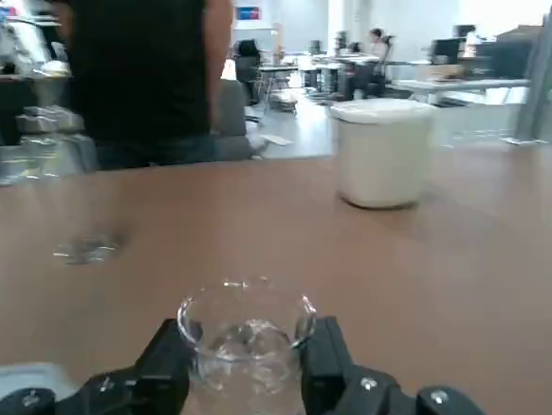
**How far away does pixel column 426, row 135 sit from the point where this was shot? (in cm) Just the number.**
49.0

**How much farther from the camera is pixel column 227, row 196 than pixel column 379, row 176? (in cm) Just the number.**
10.2

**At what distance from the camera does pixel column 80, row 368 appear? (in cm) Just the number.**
27.2

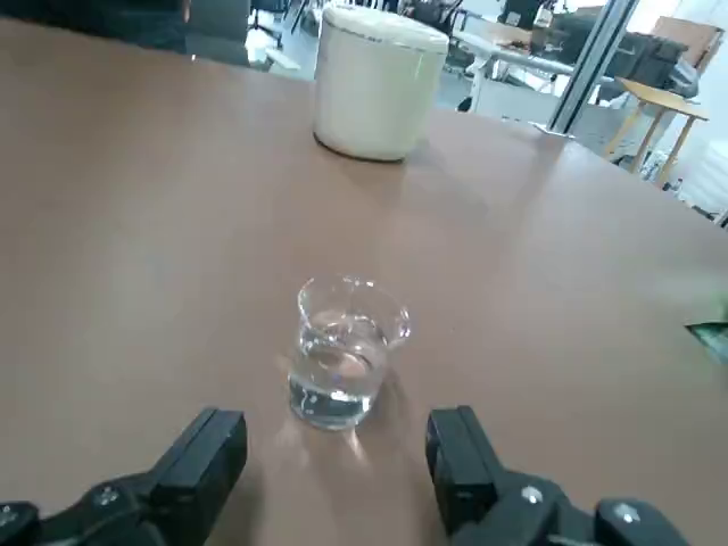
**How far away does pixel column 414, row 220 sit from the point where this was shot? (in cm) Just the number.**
40.9

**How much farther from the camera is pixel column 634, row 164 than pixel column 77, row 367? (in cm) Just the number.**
285.6

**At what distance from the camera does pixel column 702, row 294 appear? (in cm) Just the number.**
43.0

